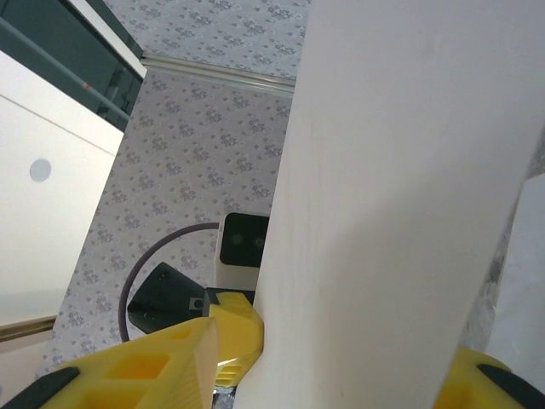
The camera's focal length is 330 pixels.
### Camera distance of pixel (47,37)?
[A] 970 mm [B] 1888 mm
B

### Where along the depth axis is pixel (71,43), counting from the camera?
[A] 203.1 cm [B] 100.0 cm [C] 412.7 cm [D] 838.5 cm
A

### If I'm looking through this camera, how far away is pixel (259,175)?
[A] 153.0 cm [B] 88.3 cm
B

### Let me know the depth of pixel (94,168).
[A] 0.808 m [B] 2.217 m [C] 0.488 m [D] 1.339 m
B

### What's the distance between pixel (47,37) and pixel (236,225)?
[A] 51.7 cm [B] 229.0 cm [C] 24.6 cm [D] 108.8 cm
B

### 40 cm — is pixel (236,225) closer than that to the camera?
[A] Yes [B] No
A

